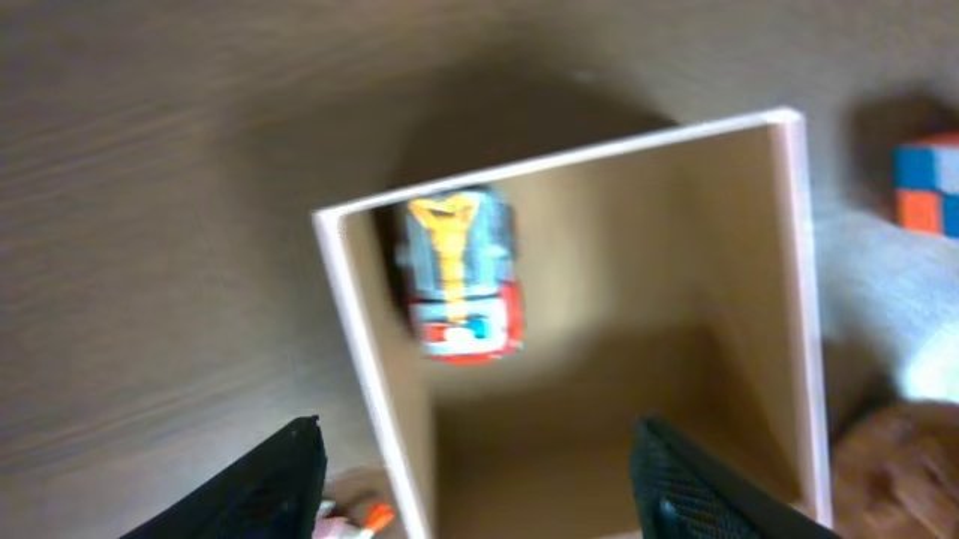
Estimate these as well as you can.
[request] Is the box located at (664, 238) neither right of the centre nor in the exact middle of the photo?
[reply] No
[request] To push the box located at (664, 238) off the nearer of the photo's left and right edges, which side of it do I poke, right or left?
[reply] Left
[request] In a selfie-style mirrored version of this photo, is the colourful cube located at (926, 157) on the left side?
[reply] Yes
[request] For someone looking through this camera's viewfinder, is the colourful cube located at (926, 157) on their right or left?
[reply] Right
